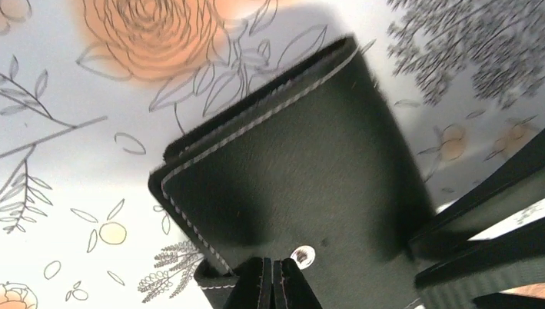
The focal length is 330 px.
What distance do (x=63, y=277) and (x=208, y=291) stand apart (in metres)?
0.053

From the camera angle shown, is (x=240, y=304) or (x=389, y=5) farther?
(x=389, y=5)

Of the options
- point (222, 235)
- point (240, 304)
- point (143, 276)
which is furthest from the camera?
point (143, 276)

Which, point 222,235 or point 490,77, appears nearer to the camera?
point 222,235

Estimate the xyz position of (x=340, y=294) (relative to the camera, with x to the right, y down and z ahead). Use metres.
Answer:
(0.025, 0.051, 0.122)

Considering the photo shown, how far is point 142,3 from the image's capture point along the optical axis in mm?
99

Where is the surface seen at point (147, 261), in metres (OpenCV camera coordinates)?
(-0.047, 0.040, 0.123)

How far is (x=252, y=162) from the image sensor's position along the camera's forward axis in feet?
0.324

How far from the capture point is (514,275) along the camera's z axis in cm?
8.9

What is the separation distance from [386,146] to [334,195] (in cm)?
2.5

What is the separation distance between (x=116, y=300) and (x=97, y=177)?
5.0 cm

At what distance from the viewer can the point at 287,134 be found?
3.93 inches

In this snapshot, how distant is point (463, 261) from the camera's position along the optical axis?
0.100 m

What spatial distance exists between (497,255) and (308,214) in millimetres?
54

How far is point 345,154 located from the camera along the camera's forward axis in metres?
0.108

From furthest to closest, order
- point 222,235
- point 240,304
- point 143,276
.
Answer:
point 143,276, point 222,235, point 240,304

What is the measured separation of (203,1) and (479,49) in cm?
10.1

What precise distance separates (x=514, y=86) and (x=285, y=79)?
0.093m

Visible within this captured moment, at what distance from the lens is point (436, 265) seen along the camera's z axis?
0.107 m

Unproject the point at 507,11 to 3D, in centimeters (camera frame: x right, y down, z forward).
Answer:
(8.6, -5.2, 12.2)

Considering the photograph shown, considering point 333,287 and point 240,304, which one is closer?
point 240,304

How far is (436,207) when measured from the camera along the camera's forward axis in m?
0.141

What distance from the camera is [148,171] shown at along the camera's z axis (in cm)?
11.3
